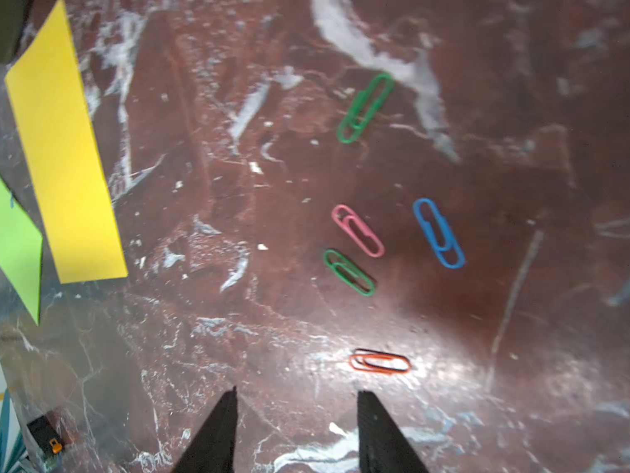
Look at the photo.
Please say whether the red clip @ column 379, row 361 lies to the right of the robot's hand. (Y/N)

Y

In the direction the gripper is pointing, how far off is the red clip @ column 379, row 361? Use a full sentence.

The forward distance from the fingertips along the tool axis to the red clip @ column 379, row 361 is 3.4 centimetres.

